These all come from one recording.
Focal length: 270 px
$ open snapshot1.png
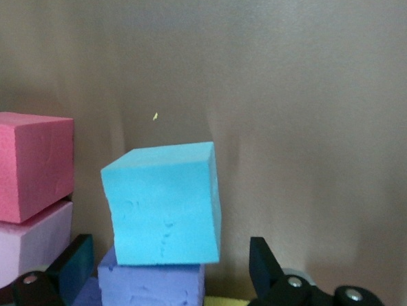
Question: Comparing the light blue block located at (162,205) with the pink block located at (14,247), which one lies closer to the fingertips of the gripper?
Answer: The light blue block.

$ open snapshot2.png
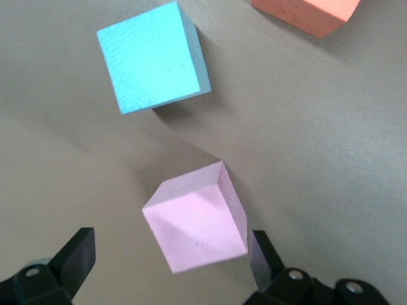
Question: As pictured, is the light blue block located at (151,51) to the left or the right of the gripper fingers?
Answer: Left.

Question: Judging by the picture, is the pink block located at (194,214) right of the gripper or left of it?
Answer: Right.

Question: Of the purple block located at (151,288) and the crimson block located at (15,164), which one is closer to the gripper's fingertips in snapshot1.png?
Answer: The purple block.

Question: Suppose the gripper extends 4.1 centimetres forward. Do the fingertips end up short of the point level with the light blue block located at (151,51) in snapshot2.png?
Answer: Nope.

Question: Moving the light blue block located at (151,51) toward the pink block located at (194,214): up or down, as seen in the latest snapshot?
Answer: Down.

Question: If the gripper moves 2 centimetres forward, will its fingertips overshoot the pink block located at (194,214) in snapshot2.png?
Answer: Nope.

